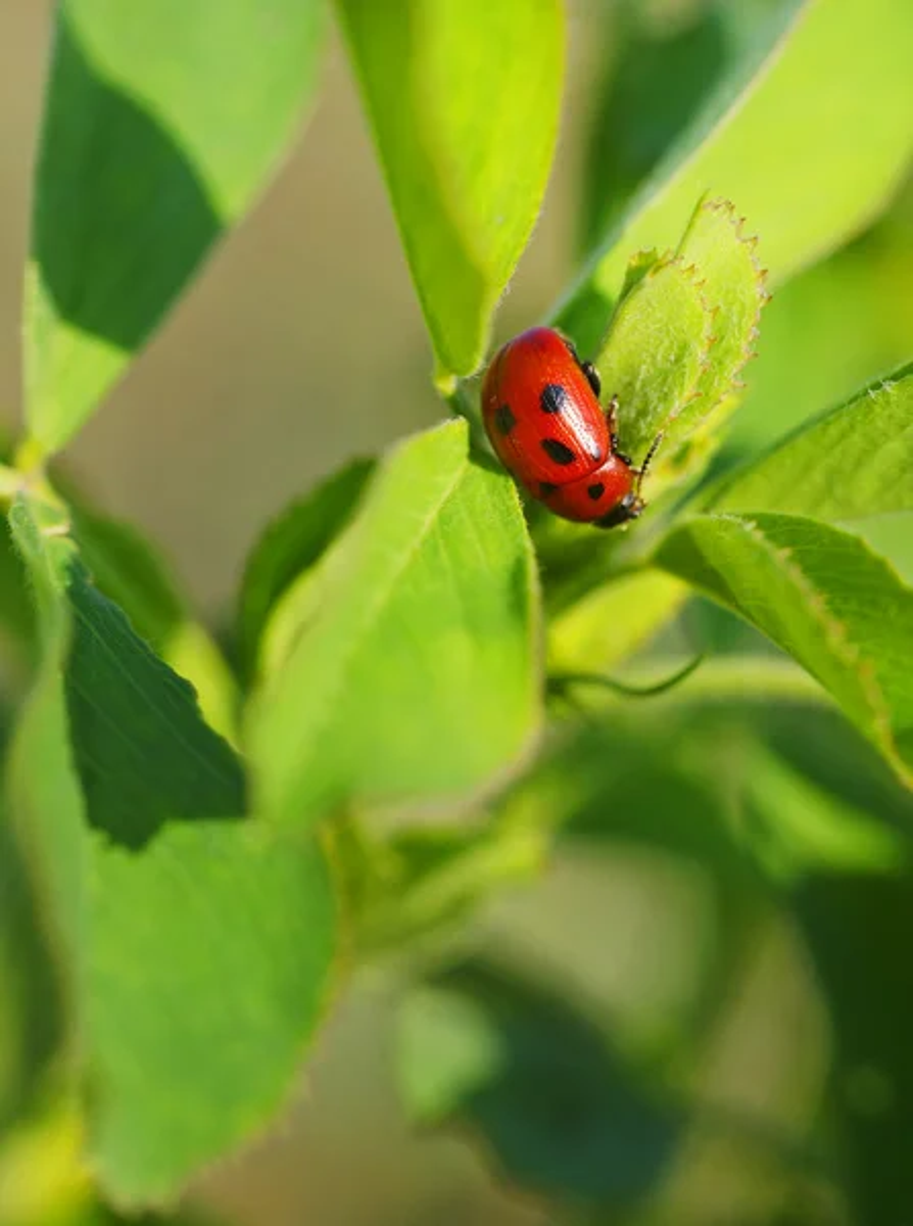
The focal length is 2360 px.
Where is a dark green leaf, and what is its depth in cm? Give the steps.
Location: (160, 891)
Endpoints: (62, 511), (221, 1149)
Size in the image = √((221 - 62)² + (1149 - 511)²) = 658 px
Real size ≈ 1.9 cm
Depth = focal length · real size / size in the image = 2360 · 1.9 / 658 = 6.8 cm
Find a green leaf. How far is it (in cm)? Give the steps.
Location: (403, 646)
Endpoints: (309, 822), (481, 466)
Size in the image = √((481 - 309)² + (822 - 466)²) = 395 px
Real size ≈ 1.0 cm
Depth = focal length · real size / size in the image = 2360 · 1.0 / 395 = 6.0 cm
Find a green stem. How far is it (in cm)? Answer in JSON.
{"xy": [711, 681], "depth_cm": 8.5}
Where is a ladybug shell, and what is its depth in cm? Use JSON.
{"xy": [544, 415], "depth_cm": 7.6}
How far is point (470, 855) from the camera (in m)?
0.096
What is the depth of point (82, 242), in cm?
8.6
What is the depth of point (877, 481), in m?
0.073
